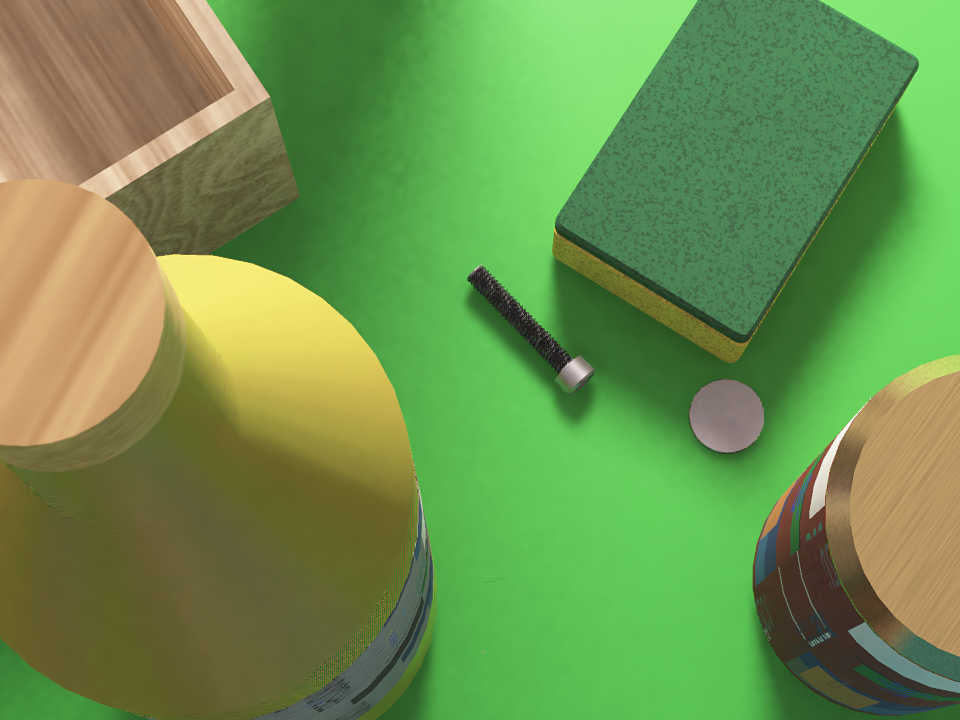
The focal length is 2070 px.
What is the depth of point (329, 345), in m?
0.328
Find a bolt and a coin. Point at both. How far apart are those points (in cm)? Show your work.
Bolt: pixel (533, 332), depth ≈ 52.7 cm
Coin: pixel (726, 416), depth ≈ 52.8 cm
Offset across the image ≈ 5.4 cm
Depth offset = 52.8 − 52.7 = 0.1 cm
Distance = √(offset across the image² + depth offset²) = √(5.4² + 0.1²) = 5.4 cm
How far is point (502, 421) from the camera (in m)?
0.529
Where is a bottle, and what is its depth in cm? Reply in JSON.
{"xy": [197, 480], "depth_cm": 27.5}
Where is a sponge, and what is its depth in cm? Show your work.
Position in the image: (731, 163)
Edge pixels: (635, 95), (827, 214)
Size in pixels = √((827 − 635)² + (214 − 95)²) = 226 px
Actual size ≈ 5.6 cm
Distance from the camera = focal length × actual size ÷ size in pixels = 2070 × 5.6 ÷ 226 = 51.3 cm
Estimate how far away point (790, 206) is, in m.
0.511
